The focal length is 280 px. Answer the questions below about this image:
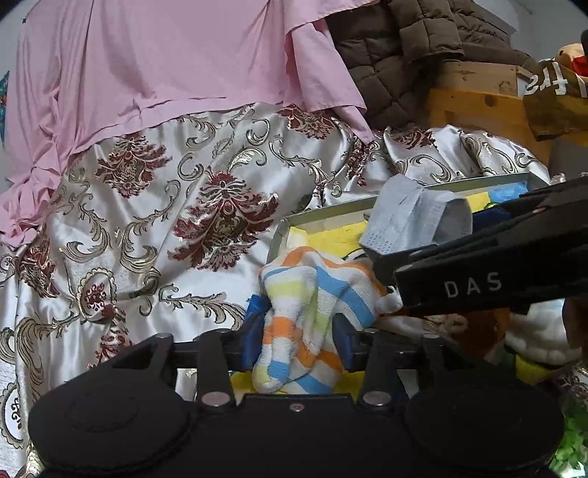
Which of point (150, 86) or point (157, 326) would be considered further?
point (150, 86)

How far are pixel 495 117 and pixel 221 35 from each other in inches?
31.24

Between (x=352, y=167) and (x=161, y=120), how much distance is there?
16.08 inches

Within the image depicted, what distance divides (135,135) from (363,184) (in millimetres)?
476

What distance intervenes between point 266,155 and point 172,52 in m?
0.566

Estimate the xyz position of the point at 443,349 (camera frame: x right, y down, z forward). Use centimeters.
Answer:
(5.0, 3.3, 8.2)

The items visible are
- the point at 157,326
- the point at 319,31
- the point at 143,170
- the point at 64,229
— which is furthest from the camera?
the point at 319,31

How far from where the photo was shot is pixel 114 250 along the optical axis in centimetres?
31.3

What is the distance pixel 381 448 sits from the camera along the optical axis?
1.70 inches

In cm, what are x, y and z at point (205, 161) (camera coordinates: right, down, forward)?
(-15.6, -15.6, 43.1)

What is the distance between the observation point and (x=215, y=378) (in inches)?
2.71

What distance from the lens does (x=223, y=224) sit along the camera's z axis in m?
0.359

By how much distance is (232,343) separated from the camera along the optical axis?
3.86 inches

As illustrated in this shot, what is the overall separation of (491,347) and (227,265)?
0.303m

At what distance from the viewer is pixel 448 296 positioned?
95 millimetres

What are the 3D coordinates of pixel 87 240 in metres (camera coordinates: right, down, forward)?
(-0.303, -0.020, 0.311)

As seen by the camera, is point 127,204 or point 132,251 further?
point 127,204

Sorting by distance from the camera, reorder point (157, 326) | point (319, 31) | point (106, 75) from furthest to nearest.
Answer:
point (106, 75)
point (319, 31)
point (157, 326)

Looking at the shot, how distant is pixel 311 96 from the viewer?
0.557m

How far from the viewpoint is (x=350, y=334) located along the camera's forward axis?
0.107m

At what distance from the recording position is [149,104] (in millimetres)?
509

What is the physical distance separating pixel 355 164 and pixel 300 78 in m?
0.265

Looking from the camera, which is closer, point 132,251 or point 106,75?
point 132,251
